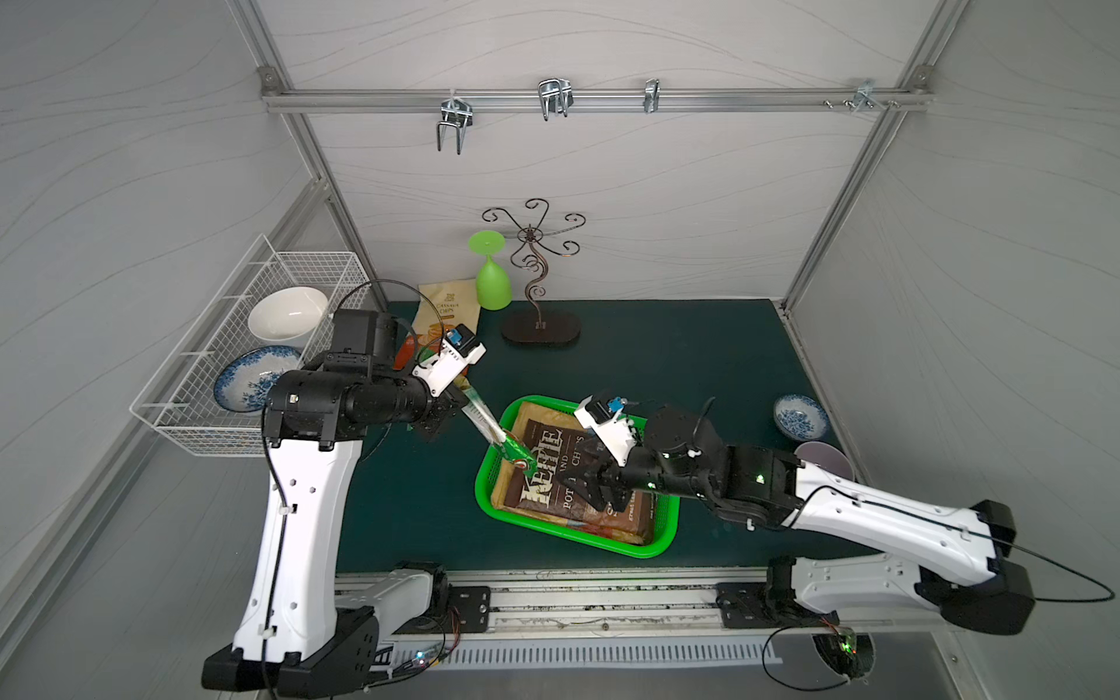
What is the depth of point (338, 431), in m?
0.381
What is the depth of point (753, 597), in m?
0.763
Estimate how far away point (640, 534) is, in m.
0.777
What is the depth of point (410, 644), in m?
0.718
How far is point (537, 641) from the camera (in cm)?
72.2
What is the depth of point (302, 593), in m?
0.357
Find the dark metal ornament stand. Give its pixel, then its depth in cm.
(538, 326), 116.7 cm
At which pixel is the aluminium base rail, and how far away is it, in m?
(668, 619), 0.742 m
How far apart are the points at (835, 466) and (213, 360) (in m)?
1.139
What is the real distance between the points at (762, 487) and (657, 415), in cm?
13.3
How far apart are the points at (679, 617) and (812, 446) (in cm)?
44.0
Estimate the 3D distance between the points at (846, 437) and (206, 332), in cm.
129.9
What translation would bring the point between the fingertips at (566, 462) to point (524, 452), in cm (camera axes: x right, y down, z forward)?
-6.1, -1.4, -0.1
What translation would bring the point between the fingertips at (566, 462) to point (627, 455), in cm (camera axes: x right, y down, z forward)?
8.0, -2.9, -7.2
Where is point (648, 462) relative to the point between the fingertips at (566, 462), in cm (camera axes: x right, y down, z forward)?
10.4, -2.5, -9.1
